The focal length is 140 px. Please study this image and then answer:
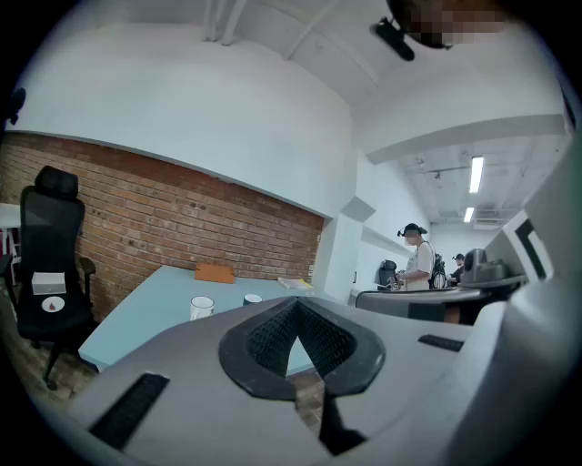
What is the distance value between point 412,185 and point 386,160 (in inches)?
91.52

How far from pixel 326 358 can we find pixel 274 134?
1192mm

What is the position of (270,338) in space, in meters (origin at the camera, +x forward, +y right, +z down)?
(0.073, -0.014, 0.067)

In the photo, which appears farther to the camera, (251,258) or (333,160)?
(333,160)

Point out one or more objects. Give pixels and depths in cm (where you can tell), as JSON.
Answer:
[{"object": "blue cup", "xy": [253, 299]}, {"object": "white cup", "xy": [201, 308], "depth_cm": 33.5}]

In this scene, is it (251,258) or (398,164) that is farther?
(398,164)

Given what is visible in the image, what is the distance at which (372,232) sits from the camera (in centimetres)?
163.2

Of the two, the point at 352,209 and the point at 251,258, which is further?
the point at 352,209

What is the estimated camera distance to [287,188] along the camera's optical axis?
0.993m

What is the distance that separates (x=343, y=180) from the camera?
1.244 meters

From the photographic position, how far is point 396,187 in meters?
2.018

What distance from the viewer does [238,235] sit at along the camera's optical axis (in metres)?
0.964

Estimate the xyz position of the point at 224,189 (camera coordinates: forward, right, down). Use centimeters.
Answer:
(89.5, -48.9, -30.0)

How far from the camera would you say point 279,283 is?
1068 millimetres

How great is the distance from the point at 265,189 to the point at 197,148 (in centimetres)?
51.8

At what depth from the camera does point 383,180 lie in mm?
1738

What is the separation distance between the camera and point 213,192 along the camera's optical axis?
859 mm

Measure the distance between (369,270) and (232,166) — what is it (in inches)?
82.79
